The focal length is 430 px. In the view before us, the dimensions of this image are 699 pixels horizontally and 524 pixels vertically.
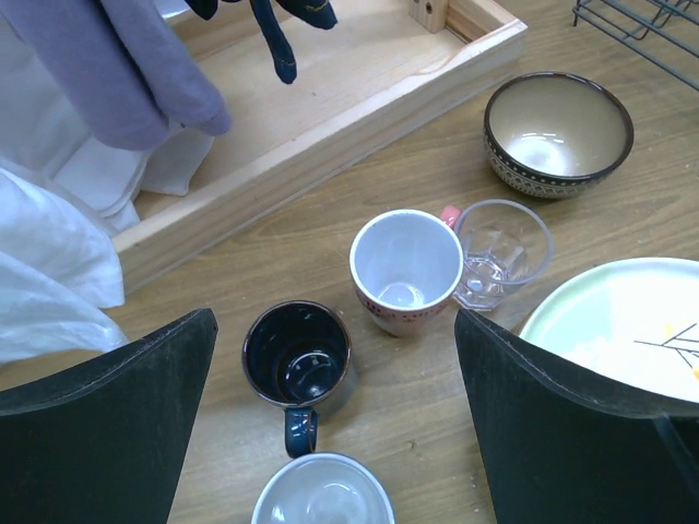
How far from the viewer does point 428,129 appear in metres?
0.415

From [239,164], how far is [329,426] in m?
0.252

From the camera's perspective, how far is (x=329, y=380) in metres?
0.310

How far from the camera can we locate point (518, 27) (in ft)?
1.295

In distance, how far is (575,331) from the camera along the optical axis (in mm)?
275

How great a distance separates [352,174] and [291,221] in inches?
2.88

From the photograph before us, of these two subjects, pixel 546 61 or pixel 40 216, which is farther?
pixel 546 61

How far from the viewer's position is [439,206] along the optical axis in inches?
14.81

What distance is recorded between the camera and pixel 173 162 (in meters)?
0.394

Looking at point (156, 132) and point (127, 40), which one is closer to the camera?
point (127, 40)

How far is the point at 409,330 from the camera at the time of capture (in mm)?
291

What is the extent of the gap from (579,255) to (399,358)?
0.562 feet

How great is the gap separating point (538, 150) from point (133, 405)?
362 mm

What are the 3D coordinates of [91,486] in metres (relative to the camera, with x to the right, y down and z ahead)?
(-0.050, 0.042, 0.081)

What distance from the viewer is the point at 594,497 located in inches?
2.64

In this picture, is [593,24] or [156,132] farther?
[593,24]

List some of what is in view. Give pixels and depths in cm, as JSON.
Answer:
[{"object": "dark mug", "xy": [295, 355], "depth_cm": 30.8}, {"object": "twig plate", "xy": [623, 326], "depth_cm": 27.3}]

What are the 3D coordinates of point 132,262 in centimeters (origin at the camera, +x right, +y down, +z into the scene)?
(-17.1, -0.4, 33.1)
